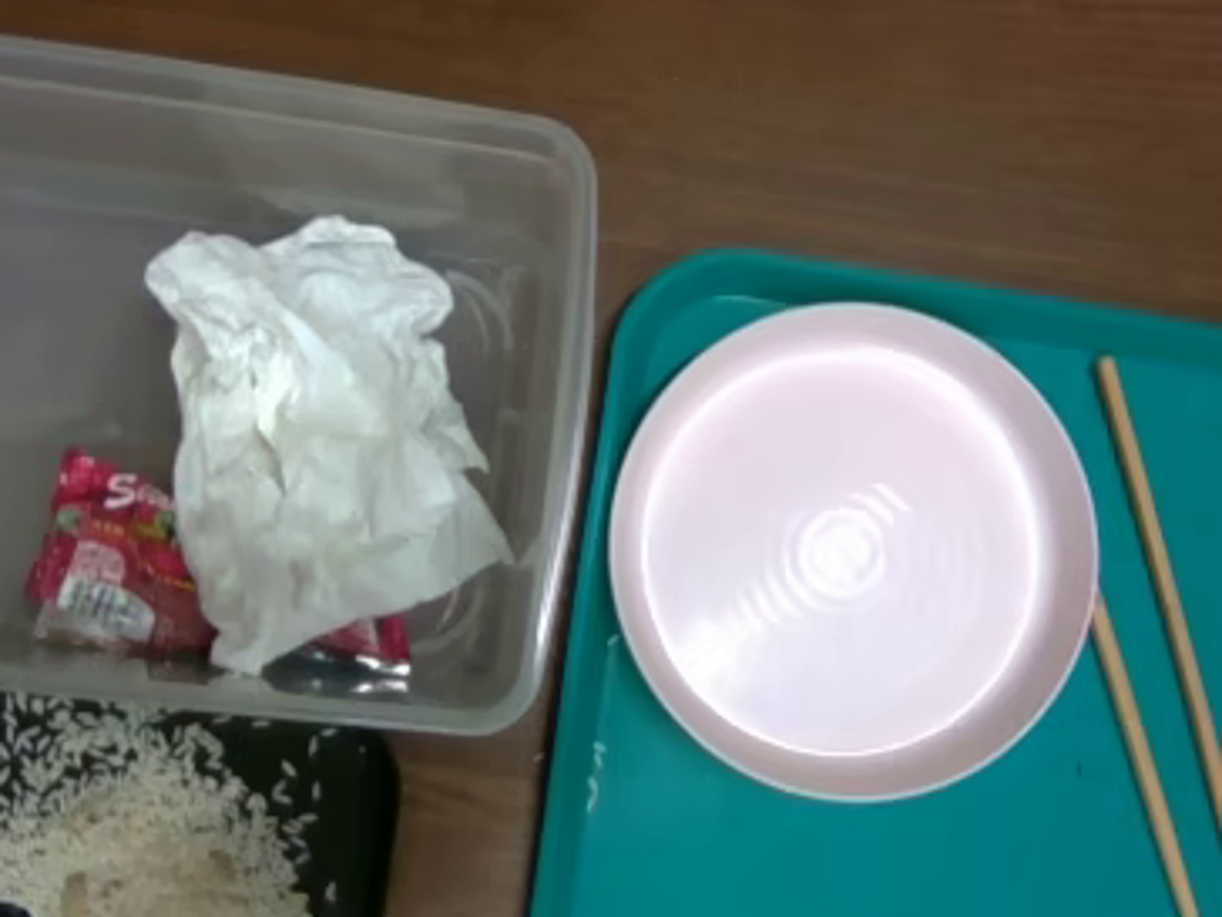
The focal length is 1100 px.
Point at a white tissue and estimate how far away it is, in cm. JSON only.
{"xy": [337, 525], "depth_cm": 37.5}
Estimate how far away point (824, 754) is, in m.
0.42
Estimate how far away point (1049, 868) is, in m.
0.42
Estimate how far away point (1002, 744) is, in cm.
41.3
